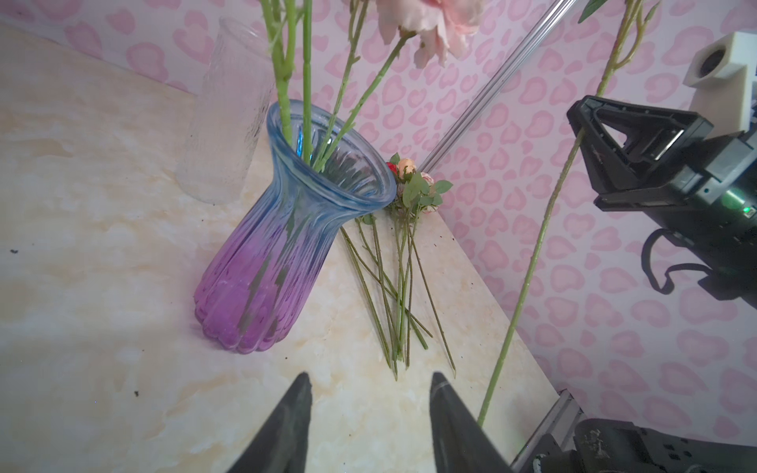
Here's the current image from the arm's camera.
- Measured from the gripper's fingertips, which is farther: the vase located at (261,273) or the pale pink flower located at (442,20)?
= pale pink flower
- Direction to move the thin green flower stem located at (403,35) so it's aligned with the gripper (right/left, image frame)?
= left
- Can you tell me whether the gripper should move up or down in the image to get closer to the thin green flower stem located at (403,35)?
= up
